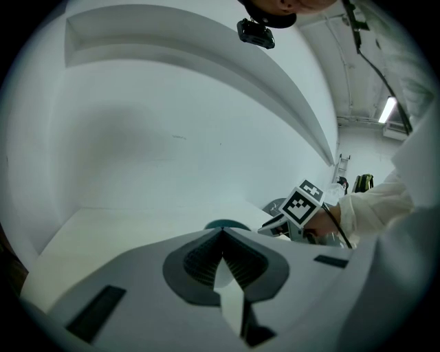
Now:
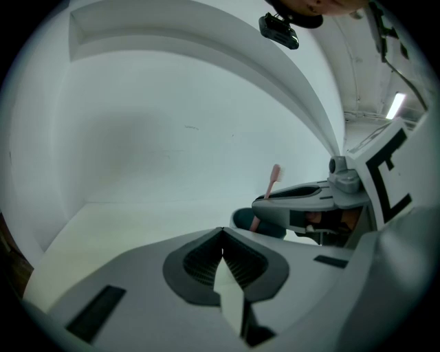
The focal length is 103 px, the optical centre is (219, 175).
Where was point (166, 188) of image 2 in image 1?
[155, 195]
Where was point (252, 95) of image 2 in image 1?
[242, 103]
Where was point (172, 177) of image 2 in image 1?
[161, 184]
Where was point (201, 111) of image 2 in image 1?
[190, 120]
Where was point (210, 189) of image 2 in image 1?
[199, 196]
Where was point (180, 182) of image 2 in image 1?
[168, 189]
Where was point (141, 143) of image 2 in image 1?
[131, 151]
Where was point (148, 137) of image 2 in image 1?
[137, 145]
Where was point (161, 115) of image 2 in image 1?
[151, 124]
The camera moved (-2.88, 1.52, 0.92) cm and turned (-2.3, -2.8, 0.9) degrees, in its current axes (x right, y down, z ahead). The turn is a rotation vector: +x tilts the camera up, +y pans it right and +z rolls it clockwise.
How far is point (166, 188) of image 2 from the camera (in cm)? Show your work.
Same point in image 1: (155, 195)
Lens distortion: too large to triangulate
Depth by eye ≈ 35.9 cm
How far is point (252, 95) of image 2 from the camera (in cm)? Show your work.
Same point in image 1: (242, 103)
Lens distortion: too large to triangulate
Depth by eye ≈ 39.4 cm
